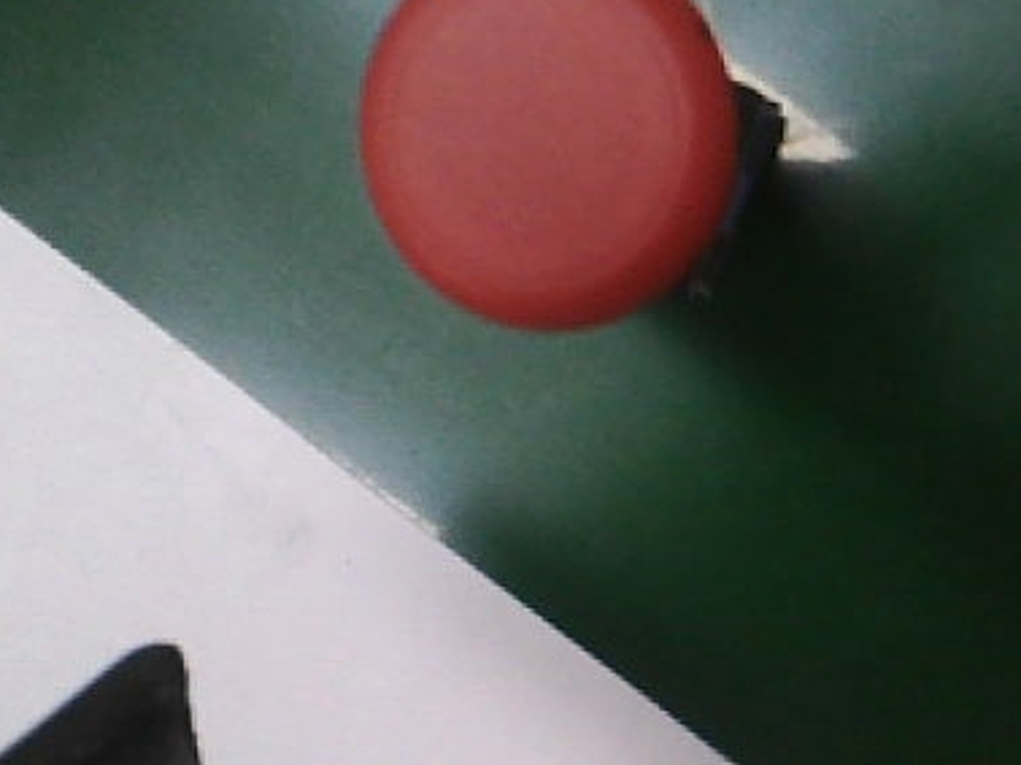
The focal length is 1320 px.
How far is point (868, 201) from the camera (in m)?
0.192
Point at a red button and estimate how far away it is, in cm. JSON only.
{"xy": [546, 82], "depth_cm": 9.1}
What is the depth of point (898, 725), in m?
0.201
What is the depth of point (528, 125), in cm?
9.2
